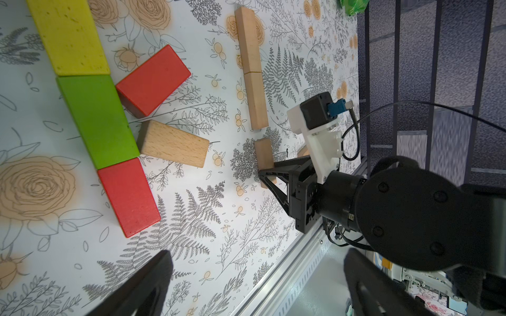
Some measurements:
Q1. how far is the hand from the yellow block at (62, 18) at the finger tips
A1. 18.2 centimeters

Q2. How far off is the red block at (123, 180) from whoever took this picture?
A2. 14.1 centimeters

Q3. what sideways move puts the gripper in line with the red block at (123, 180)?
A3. left 10.5 centimeters

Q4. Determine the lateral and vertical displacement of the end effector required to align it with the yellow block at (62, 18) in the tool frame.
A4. left 12.3 centimeters, up 11.1 centimeters

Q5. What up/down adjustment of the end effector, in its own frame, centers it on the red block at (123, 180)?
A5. up 0.9 centimeters

